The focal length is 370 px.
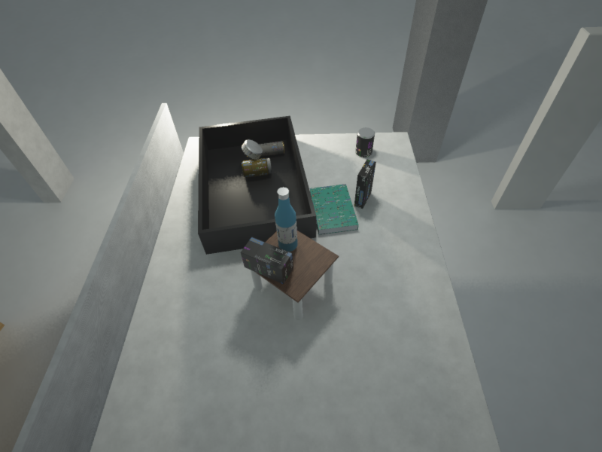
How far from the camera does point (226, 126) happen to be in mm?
1625

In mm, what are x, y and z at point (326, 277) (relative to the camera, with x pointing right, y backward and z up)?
(83, -1202, -166)

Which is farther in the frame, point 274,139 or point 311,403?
point 274,139

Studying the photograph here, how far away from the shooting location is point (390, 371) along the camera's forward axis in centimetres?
105.2

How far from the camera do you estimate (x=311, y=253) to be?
114.2cm

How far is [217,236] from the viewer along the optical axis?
50.02 inches

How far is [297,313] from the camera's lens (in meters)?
1.127

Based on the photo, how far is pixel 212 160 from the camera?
1658 mm

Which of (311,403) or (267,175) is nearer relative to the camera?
(311,403)

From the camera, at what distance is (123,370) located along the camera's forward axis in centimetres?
107.9

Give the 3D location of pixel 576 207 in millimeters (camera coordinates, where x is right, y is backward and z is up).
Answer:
(1696, -2302, 113)

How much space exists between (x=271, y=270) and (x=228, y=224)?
431mm

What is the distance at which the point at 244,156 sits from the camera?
166.7 centimetres

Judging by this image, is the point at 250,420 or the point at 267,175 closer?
the point at 250,420

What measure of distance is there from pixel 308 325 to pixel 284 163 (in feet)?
2.476

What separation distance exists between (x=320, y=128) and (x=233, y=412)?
2.300 m

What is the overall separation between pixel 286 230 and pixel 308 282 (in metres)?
0.160

